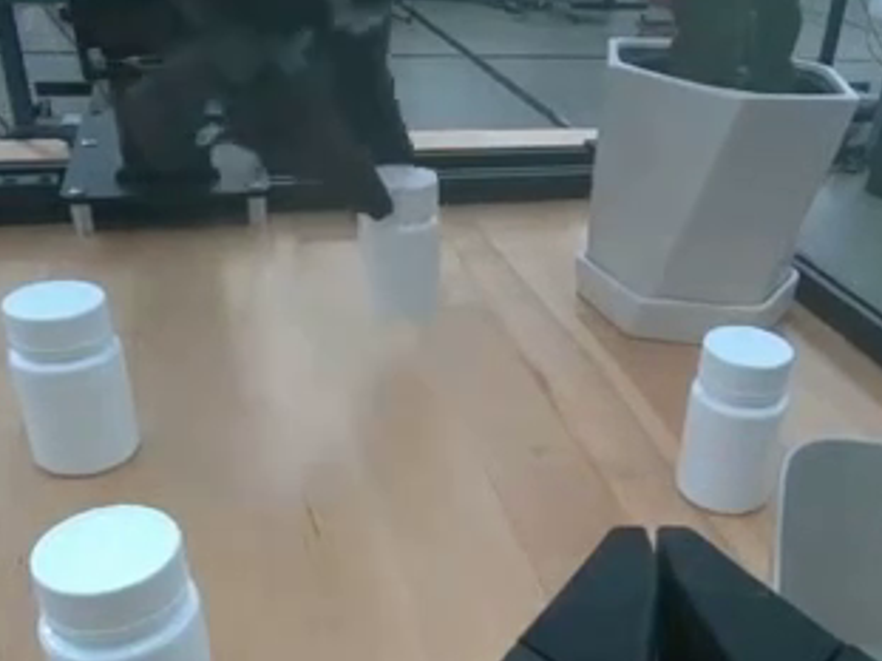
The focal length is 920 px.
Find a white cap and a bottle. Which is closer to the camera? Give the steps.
White cap: pixel (747, 356), depth ≈ 36.2 cm
Bottle: pixel (123, 625), depth ≈ 23.2 cm
Depths: 23.2 < 36.2
Closer: bottle
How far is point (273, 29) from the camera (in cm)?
37.3
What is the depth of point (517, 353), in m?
0.493
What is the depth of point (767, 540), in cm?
37.7
